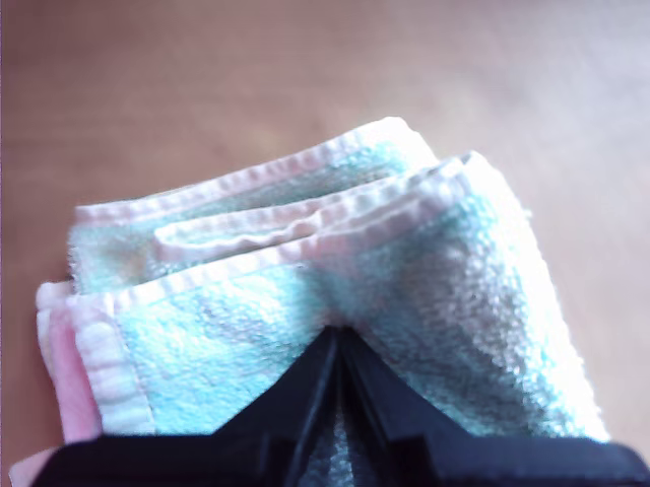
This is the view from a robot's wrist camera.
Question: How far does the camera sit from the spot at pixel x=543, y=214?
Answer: 0.139 metres

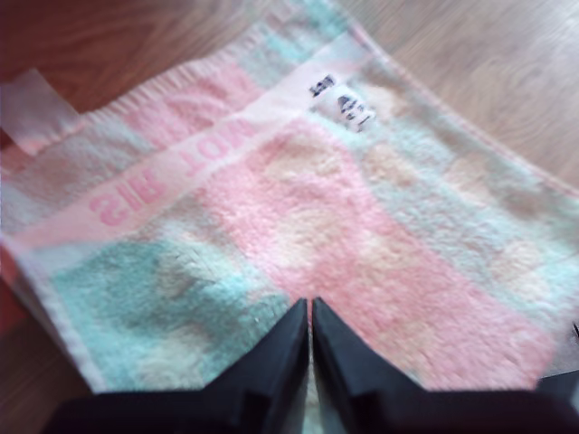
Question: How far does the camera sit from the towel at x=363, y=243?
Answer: 0.210 metres

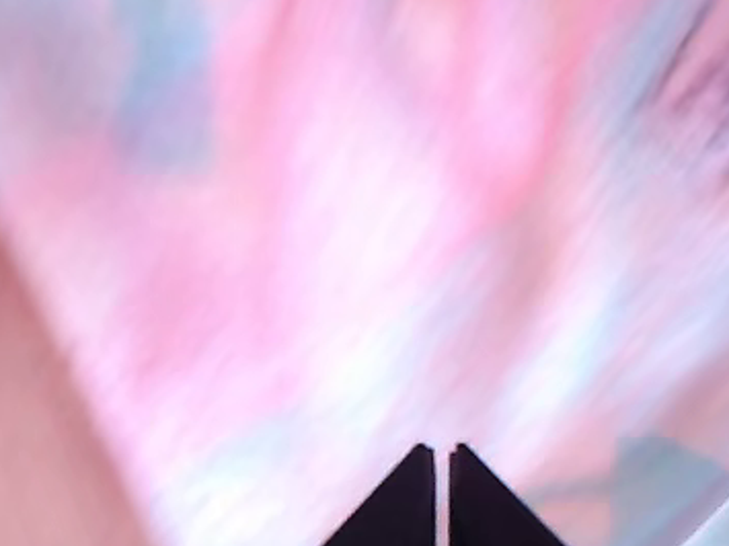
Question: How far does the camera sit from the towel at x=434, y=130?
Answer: 0.208 metres

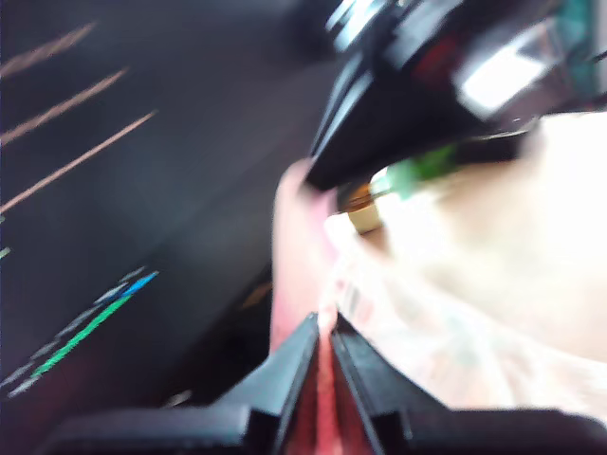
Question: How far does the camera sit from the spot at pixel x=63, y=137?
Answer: 0.268 metres

